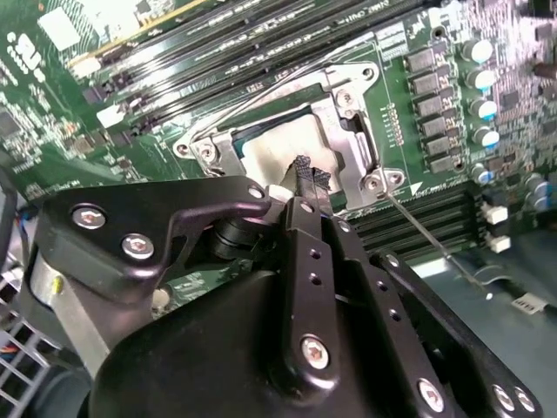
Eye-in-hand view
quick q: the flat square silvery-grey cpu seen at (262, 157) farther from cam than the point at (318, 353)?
yep
